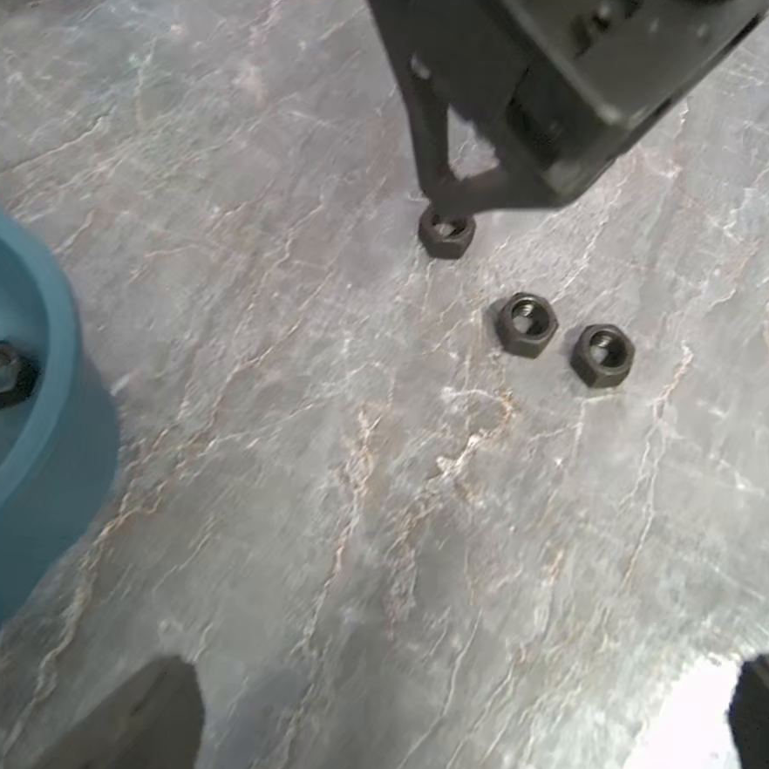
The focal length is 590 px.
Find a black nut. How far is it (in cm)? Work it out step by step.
Pixel: (603, 351)
Opposite edges: (580, 378), (625, 334)
Size in pixels = √((625 - 580)² + (378 - 334)²) = 63 px
Real size ≈ 2.4 cm
Depth = focal length × real size / size in pixels = 590 × 2.4 / 63 = 22.5 cm
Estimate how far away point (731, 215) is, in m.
0.28
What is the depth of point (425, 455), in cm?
20.7
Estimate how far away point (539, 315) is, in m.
0.23
